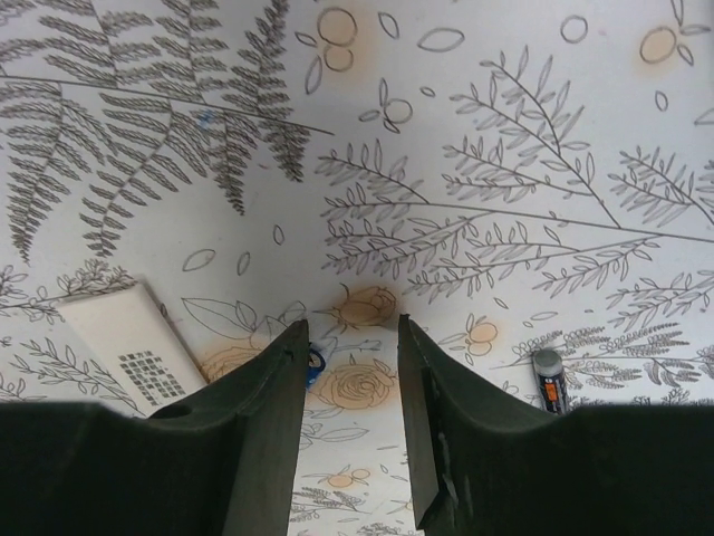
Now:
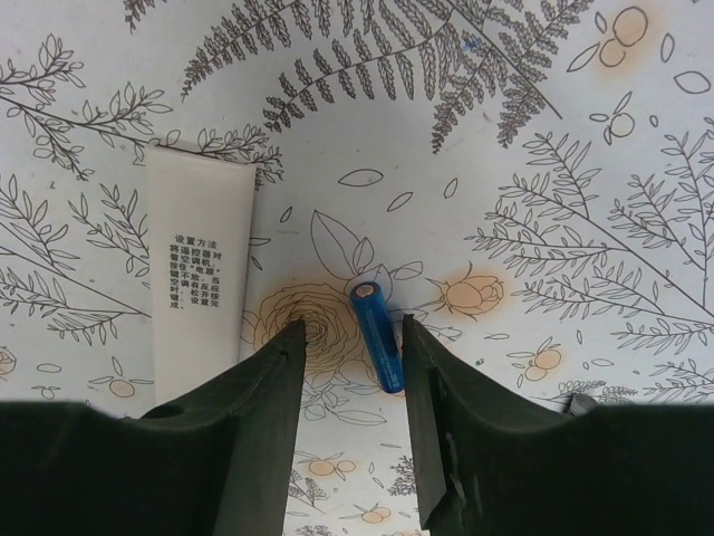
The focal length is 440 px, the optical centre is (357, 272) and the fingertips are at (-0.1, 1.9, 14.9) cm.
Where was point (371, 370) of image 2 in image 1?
[322, 396]
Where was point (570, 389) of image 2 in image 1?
[527, 349]
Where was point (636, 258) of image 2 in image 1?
[507, 215]
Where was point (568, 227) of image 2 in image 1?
[413, 218]
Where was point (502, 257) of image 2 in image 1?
[369, 268]
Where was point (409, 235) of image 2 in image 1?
[272, 284]
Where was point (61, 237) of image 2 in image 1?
[24, 387]
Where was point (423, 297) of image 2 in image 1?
[322, 327]
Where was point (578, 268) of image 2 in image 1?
[452, 247]
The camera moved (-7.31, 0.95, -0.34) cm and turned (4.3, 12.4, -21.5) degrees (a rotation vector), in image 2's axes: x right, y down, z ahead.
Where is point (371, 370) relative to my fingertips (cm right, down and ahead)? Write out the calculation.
In image 1: (322, 396)
Lens distortion: small
Without the rotation = (322, 396) rotated by (-4.3, -12.4, 21.5) degrees = (169, 398)
Disparity in x = 169 - 371 = -202 px
Pixels from centre = 169 - 357 = -188 px
Depth = (focal length * move right - pixels from centre * move ahead) / disparity = (440 * (-7.31) - (-188) * (-0.34)) / (-202) = (-3216.4 - 63.92) / (-202) = -3280.32 / (-202) = 16.2 cm
Right of the camera = (x - centre x) * depth / focal length = (371 - 357) * 16.2 / 440 = 0.5 cm
Down from the camera = (y - centre y) * depth / focal length = (370 - 272) * 16.2 / 440 = 3.6 cm
Offset = (right, down, depth) - fingertips = (0.5, 3.6, 16.2) - (-0.1, 1.9, 14.9) = (0.6, 1.7, 1.3) cm
Between the fingers? no
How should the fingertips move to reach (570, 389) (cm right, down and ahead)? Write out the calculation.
In image 1: (527, 349)
Lens distortion: small
Without the rotation = (527, 349) rotated by (-4.3, -12.4, 21.5) degrees = (385, 417)
Disparity in x = 385 - 570 = -185 px
Pixels from centre = 385 - 357 = 28 px
Depth = (focal length * move right - pixels from centre * move ahead) / disparity = (440 * (-7.31) - 28 * (-0.34)) / (-185) = (-3216.4 - (-9.52)) / (-185) = -3206.88 / (-185) = 17.3 cm
Right of the camera = (x - centre x) * depth / focal length = (570 - 357) * 17.3 / 440 = 8.4 cm
Down from the camera = (y - centre y) * depth / focal length = (389 - 272) * 17.3 / 440 = 4.6 cm
Offset = (right, down, depth) - fingertips = (8.4, 4.6, 17.3) - (-0.1, 1.9, 14.9) = (8.5, 2.7, 2.4) cm
Between the fingers? no
